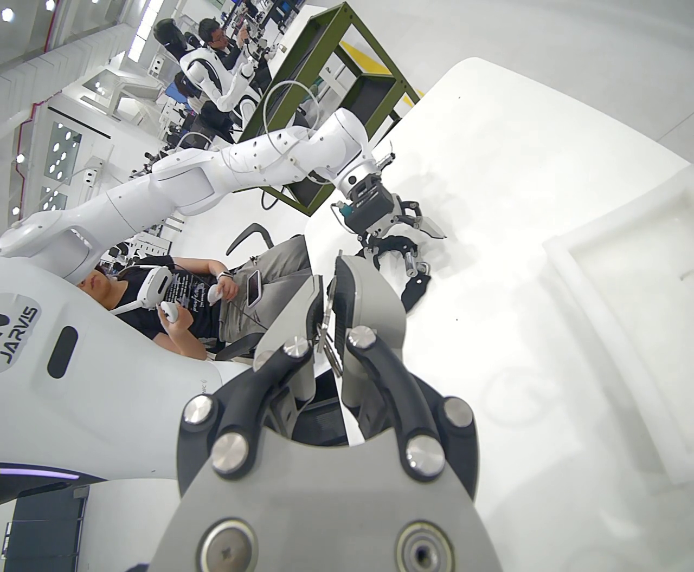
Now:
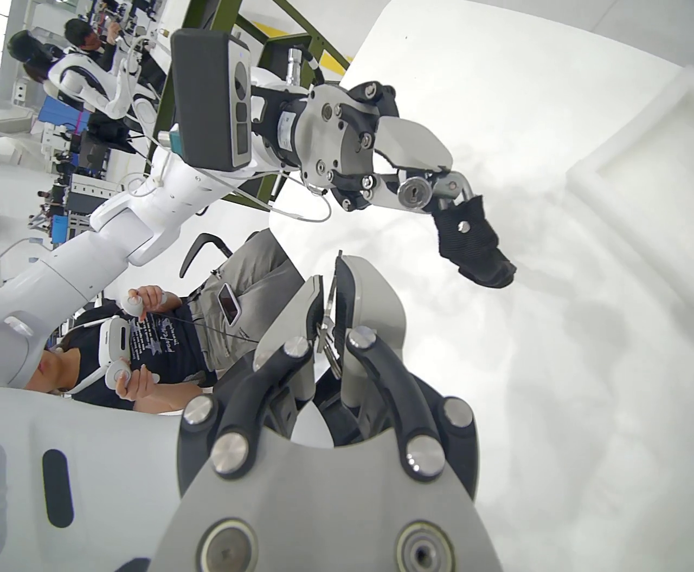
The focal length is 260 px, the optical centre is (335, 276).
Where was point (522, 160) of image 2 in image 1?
[518, 225]
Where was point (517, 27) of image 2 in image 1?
[552, 105]
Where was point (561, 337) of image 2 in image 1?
[503, 399]
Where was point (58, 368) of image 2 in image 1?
[106, 289]
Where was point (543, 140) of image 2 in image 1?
[542, 212]
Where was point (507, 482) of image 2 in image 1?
hidden
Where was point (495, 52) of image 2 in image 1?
[526, 124]
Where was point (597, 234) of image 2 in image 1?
[565, 311]
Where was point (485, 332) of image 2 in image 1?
[439, 373]
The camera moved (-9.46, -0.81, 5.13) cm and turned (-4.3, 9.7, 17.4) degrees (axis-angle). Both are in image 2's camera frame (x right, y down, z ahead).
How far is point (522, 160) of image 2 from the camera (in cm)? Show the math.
In image 1: (518, 225)
Lens distortion: too large to triangulate
Depth: about 34.1 cm
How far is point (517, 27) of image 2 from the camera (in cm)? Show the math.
In image 1: (552, 105)
Lens distortion: too large to triangulate
Depth: about 34.1 cm
